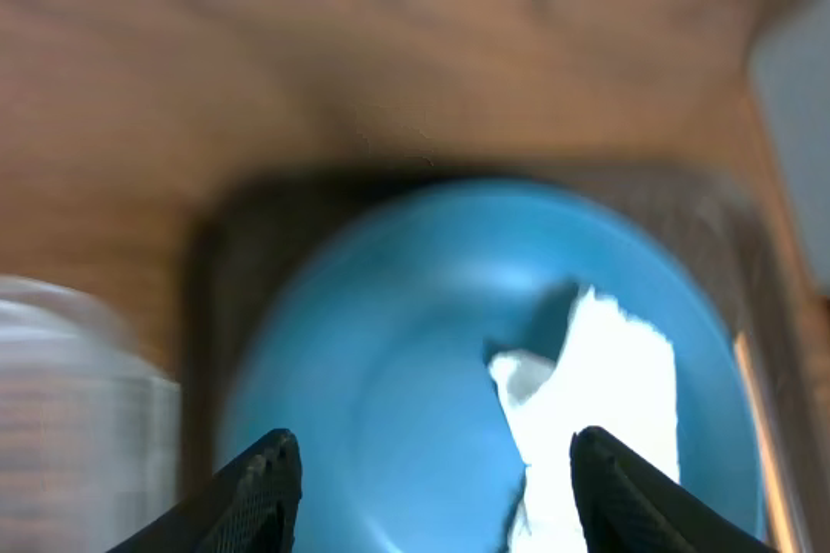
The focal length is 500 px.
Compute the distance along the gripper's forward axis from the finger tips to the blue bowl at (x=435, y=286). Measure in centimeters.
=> 13.1
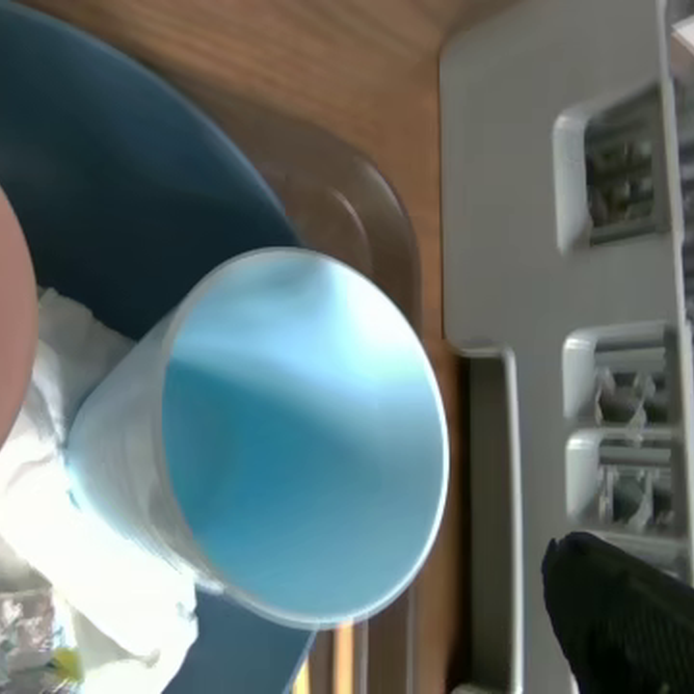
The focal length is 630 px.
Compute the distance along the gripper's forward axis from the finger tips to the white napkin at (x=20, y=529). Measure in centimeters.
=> 4.7
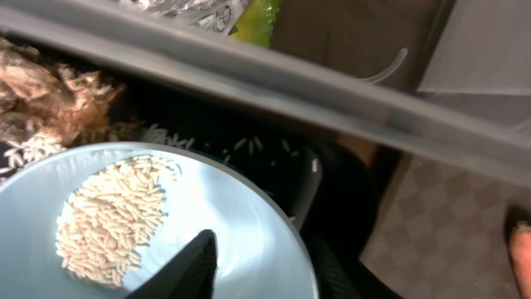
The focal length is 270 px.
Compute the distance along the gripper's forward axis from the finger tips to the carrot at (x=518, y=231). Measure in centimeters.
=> 3.1
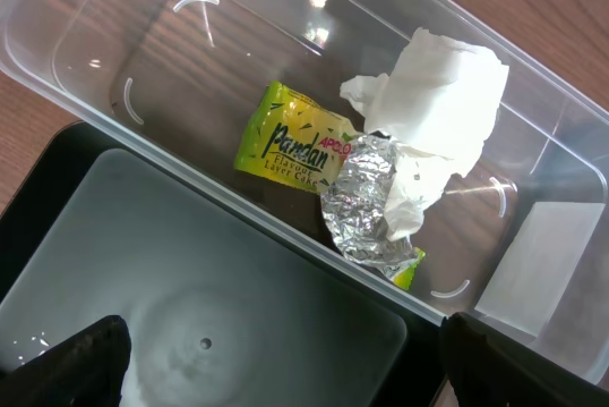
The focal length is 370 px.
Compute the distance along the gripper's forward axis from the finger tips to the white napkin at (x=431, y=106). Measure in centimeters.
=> 13.2
